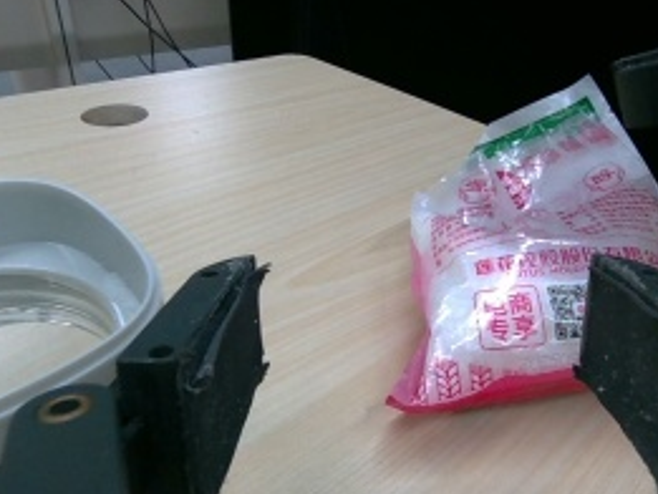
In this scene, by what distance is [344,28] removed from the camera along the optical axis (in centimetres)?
132.1

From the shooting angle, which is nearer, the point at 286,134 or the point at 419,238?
the point at 419,238

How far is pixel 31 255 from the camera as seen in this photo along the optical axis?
0.451 ft

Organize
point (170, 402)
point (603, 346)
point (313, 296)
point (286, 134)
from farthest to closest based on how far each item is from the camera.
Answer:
point (286, 134) > point (313, 296) > point (603, 346) > point (170, 402)

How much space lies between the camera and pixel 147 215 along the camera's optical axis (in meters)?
0.33

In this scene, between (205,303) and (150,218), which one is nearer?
(205,303)

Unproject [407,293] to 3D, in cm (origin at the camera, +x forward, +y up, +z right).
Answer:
(27.2, -2.3, 4.0)

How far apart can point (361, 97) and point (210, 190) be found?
0.718ft

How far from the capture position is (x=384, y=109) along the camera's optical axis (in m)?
0.49

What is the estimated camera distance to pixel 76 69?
5.174 ft

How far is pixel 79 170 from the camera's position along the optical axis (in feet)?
1.21

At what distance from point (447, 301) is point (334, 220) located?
12.8 centimetres

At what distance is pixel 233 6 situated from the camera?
1.37 metres

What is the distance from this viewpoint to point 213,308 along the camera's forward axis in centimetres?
8.2

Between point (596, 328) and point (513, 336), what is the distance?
0.10 m

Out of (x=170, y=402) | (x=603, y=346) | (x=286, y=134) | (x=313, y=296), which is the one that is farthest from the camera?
(x=286, y=134)

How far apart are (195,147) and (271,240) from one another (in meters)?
0.14

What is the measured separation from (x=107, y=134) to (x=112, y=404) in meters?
0.39

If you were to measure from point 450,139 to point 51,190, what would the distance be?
35.5 cm

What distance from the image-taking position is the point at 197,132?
16.89 inches

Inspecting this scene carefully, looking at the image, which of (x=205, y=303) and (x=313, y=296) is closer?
(x=205, y=303)

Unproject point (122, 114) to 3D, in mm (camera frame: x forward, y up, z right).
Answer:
(454, 106, -164)

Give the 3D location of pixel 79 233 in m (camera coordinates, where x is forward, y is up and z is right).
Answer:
(0.133, 0.003, -0.058)
